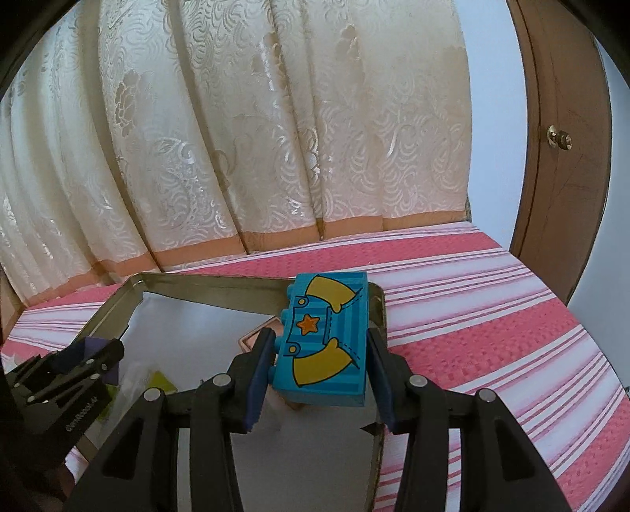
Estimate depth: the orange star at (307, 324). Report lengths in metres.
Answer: It's about 0.109 m away.
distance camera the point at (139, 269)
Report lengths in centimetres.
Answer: That's 32.2 cm.
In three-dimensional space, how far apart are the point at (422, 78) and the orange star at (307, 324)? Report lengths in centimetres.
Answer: 31.5 cm
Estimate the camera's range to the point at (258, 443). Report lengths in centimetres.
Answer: Its depth is about 12.6 cm.
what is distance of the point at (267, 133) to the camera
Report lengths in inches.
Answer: Depth: 9.7 in.
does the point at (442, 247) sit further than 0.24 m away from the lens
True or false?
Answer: true
